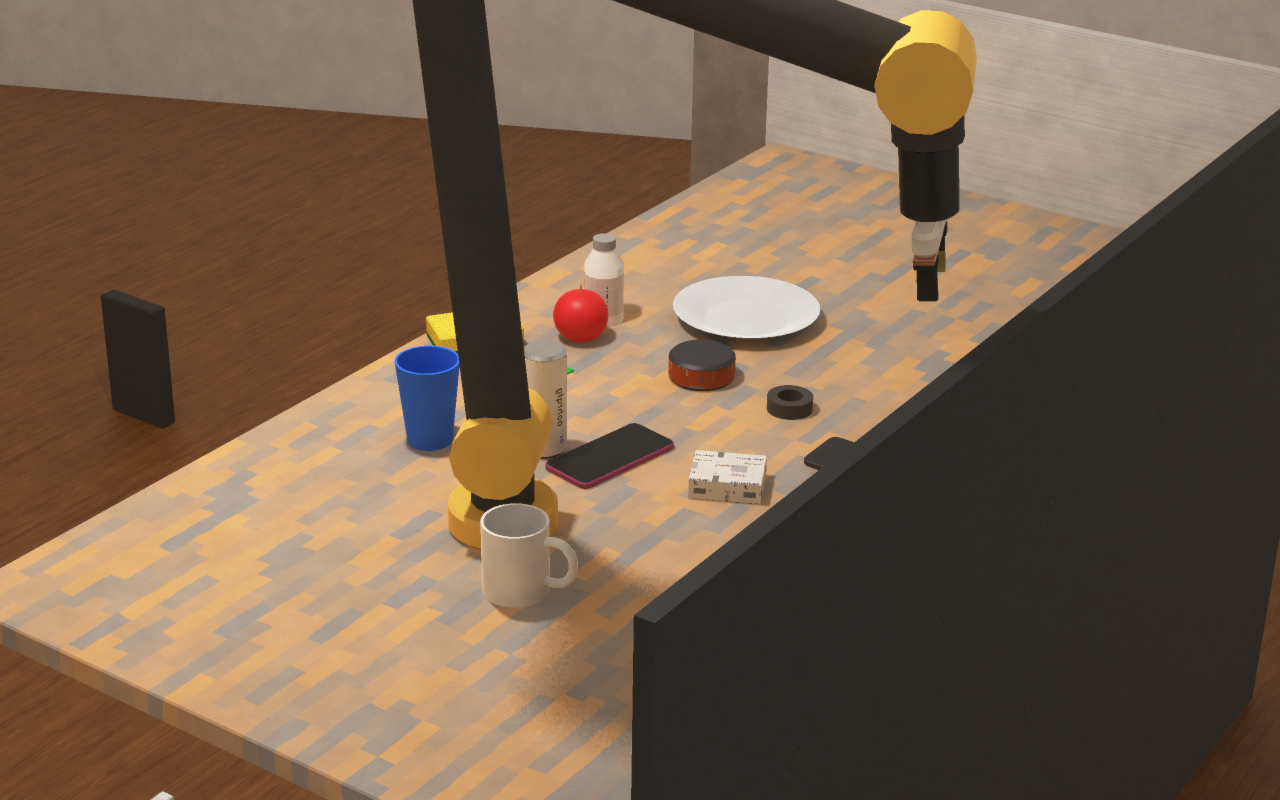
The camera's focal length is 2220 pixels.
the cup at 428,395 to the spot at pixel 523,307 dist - 0.43 meters
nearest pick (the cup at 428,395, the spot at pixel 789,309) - The cup at 428,395
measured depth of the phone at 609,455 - 2.63 meters
